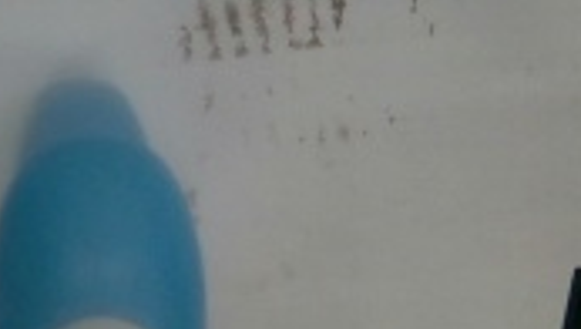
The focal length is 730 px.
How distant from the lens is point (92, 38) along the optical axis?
0.301 metres

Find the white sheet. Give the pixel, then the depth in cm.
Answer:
(458, 139), 36.1 cm

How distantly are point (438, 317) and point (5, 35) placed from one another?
0.245 metres

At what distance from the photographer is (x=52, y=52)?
0.297 meters

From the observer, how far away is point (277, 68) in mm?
329

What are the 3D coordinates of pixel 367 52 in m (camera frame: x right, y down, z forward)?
(0.031, -0.048, 0.340)

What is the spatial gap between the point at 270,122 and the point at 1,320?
194 millimetres

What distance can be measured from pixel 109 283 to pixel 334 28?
0.207 m

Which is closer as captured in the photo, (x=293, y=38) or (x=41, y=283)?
(x=41, y=283)

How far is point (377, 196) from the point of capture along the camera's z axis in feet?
1.167

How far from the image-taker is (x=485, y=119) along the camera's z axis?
1.192 ft

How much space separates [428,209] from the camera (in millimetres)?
365

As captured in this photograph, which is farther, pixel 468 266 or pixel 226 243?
pixel 468 266

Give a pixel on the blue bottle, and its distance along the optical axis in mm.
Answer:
[95,283], 151 mm

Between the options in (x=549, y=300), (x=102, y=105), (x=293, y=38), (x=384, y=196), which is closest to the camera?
(x=102, y=105)

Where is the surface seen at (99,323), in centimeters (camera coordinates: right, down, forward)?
(-3.9, 3.3, 14.4)

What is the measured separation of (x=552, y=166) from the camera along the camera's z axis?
0.380m

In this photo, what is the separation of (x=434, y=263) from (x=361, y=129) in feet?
0.257

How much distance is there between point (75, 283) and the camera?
150 mm
